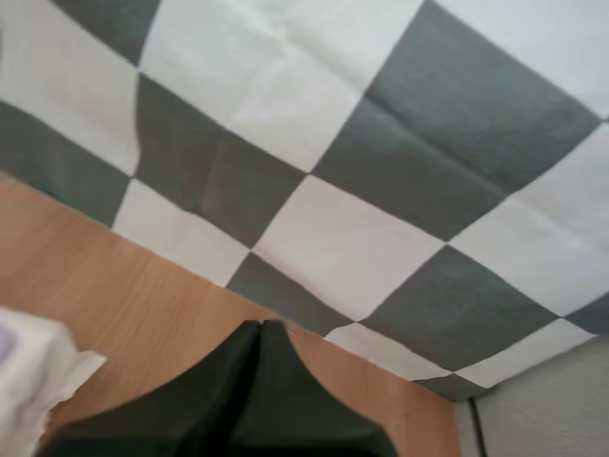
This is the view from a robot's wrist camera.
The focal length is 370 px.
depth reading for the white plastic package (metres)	0.28
